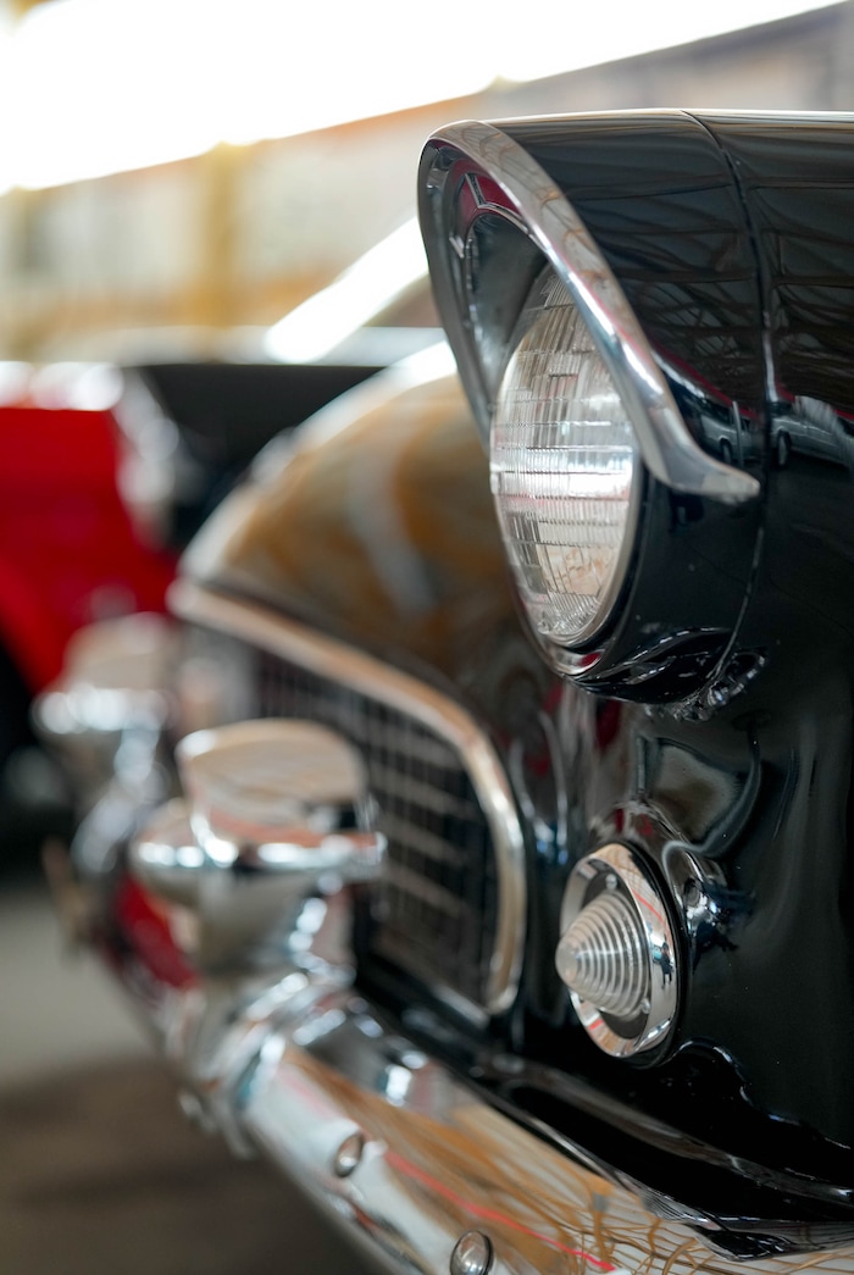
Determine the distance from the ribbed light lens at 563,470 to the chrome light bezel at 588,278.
roughly 116 millimeters
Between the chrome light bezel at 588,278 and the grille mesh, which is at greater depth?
the grille mesh
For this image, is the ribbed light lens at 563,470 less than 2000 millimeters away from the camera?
yep
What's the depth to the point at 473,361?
roughly 1051 millimeters
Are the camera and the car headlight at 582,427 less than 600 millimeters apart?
nope
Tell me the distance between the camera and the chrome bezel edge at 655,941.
roughly 994 millimeters
